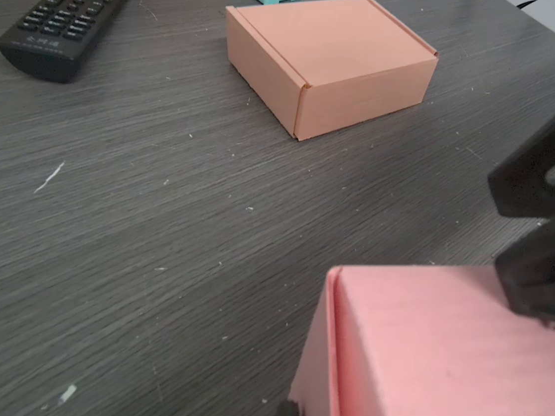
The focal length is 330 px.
Do you know how wide the box at (335, 65) is?
(A) 32.7 centimetres
(B) 4.3 centimetres
(C) 16.6 centimetres
(D) 8.4 centimetres
(C)
Tell me the distance from the viewpoint to the box at (335, 65).
(A) 35.9 centimetres
(B) 24.3 centimetres
(B)
So how far is the box at (335, 65) from the black remote at (51, 40)?
(A) 19.1 centimetres
(B) 7.1 centimetres
(C) 11.6 centimetres
(A)
